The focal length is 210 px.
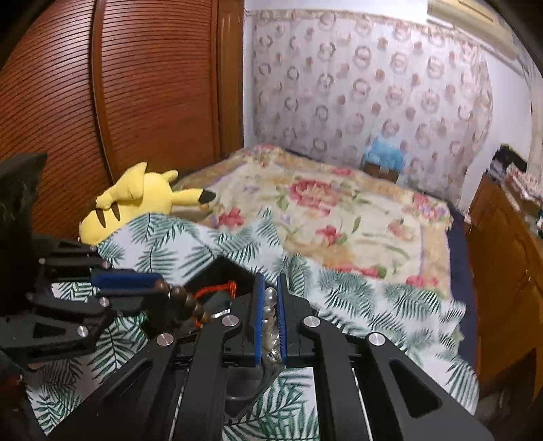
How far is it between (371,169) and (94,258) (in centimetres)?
177.5

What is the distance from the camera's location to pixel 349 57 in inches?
48.35

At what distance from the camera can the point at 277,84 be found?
5.569 feet

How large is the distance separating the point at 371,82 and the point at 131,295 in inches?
77.43

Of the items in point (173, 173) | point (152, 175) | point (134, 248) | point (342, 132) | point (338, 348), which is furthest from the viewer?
point (342, 132)

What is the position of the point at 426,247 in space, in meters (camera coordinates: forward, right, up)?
(0.710, 0.666, -0.081)

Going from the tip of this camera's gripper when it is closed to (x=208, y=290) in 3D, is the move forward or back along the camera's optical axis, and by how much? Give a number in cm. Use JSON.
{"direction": "forward", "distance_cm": 9.9}

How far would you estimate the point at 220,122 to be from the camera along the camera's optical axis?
1192 mm

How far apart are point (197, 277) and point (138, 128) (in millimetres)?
914

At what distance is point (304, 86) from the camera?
62.70 inches

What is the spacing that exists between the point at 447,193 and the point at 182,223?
2.026 metres

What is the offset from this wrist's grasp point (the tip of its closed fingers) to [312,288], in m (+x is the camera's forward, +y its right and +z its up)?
(0.404, 0.111, -0.122)

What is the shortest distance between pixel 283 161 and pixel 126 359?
125.5 centimetres

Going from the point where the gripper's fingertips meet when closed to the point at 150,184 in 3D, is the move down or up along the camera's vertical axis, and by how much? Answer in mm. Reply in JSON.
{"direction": "up", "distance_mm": 192}

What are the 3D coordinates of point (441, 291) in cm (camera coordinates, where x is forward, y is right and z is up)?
(53.5, 61.0, -22.5)

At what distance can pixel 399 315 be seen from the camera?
439 millimetres

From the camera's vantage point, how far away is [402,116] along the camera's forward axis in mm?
1313

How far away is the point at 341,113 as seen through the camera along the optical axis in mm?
1585

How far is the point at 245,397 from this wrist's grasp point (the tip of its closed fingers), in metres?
0.139

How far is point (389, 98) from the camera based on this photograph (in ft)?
4.224

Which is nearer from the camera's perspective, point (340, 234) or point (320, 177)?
point (340, 234)

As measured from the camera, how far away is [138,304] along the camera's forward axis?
0.114 metres

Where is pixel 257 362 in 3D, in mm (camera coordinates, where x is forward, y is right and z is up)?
(65, -5, -48)

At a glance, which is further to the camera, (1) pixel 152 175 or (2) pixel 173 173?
(2) pixel 173 173

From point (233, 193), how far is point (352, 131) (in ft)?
4.395

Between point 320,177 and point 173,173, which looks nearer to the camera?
point 173,173

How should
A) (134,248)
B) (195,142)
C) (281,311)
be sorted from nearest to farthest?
1. (281,311)
2. (134,248)
3. (195,142)
